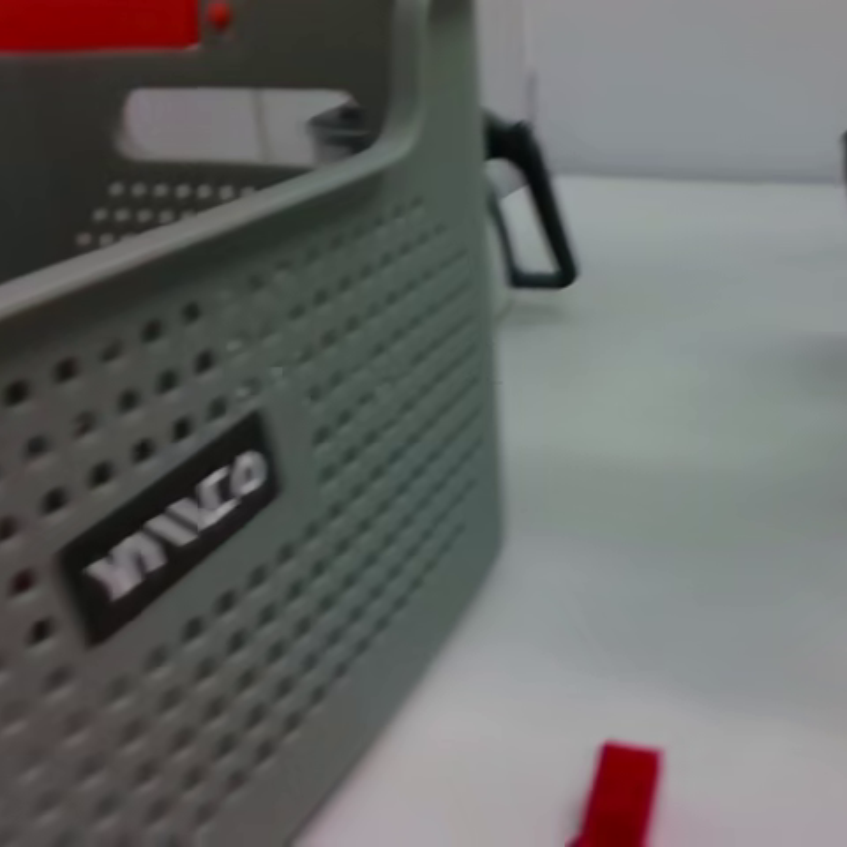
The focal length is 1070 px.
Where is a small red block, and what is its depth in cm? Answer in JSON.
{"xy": [620, 803], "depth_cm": 25.9}
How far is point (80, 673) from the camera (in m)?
0.19
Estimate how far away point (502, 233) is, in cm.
58.9
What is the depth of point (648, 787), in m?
0.26
